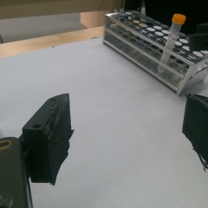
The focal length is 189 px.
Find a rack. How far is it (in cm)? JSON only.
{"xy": [150, 39], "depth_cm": 37.1}
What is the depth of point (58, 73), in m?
0.370
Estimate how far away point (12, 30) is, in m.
1.930
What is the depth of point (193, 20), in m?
1.100
